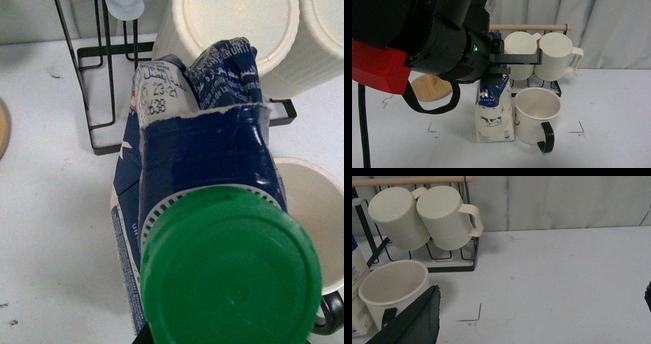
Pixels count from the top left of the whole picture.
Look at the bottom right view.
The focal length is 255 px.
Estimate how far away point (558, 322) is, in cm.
40.0
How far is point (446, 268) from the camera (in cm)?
50.9
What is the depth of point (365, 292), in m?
0.347
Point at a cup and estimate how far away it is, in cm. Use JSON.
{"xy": [393, 281], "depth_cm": 40.5}
